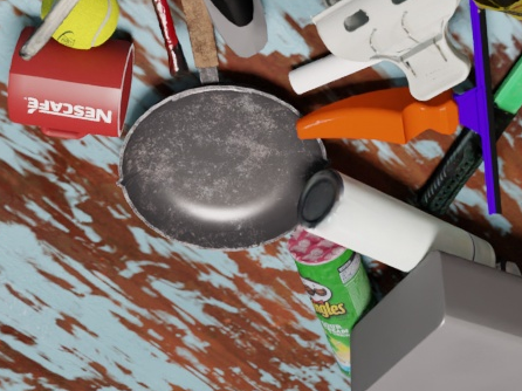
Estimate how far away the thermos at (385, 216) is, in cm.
110.2
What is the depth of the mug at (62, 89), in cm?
99.0
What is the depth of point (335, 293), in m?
1.16
